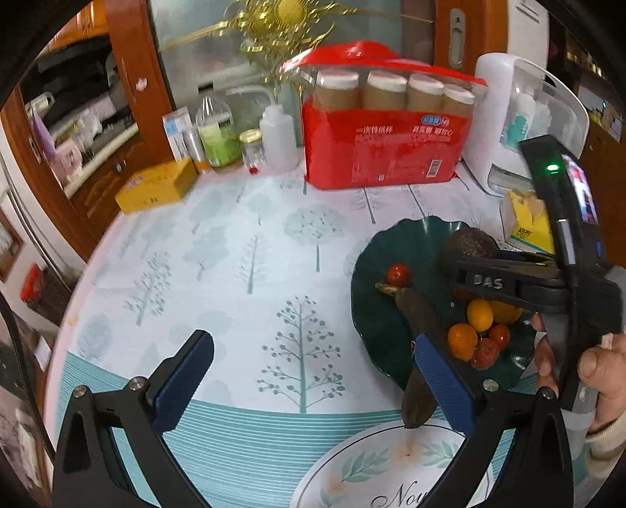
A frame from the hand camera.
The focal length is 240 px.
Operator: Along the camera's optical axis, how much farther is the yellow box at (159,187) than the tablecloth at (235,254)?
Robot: The yellow box at (159,187) is farther by 6.9 centimeters.
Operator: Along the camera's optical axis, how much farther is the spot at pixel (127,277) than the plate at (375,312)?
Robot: The spot at pixel (127,277) is farther by 7.1 centimeters.
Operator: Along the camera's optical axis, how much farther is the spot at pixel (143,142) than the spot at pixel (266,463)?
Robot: The spot at pixel (143,142) is farther by 102.3 centimeters.
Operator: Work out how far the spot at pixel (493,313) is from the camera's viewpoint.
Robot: 20.2 centimeters from the camera.
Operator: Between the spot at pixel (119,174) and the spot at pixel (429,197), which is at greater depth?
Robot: The spot at pixel (119,174) is the farther one.
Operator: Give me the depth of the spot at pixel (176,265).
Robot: About 31.1 centimeters.
